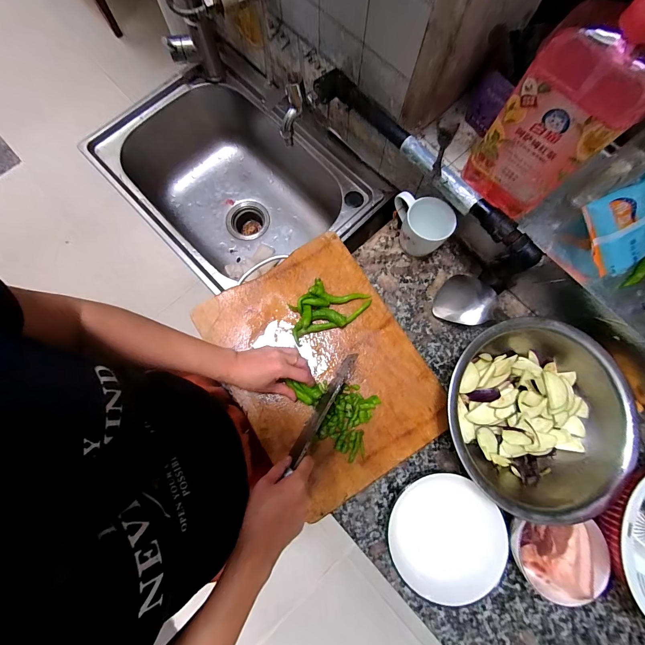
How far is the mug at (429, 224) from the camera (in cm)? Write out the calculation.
Endpoints: (423, 196), (423, 257)
Physical size ~ 10.5 cm
Size in the image = 257 - 196 = 61 px
Focal length ~ 310 px
Distance = focal length * physical size / size in the image = 310 * 10.5 / 61 = 53.4 cm
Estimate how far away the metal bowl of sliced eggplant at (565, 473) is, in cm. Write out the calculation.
Endpoints: (543, 318), (543, 525)
Physical size ~ 32.3 cm
Size in the image = 525 - 318 = 207 px
Distance = focal length * physical size / size in the image = 310 * 32.3 / 207 = 48.4 cm
